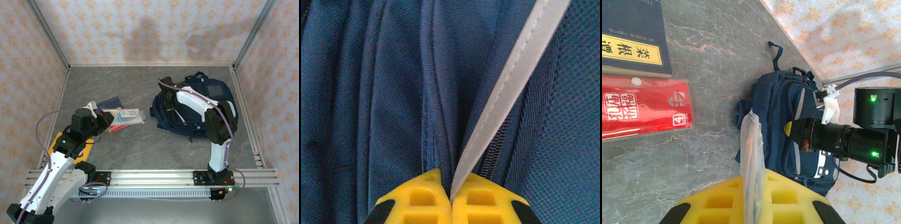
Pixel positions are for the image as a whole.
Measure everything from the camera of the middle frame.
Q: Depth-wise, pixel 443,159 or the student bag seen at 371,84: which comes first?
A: pixel 443,159
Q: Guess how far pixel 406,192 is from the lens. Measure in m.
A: 0.068 meters
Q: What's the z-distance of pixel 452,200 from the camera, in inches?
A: 2.6 inches
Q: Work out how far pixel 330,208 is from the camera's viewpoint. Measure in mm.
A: 123 millimeters
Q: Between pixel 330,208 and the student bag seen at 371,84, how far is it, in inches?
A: 3.6 inches
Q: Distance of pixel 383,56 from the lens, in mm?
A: 103 millimeters
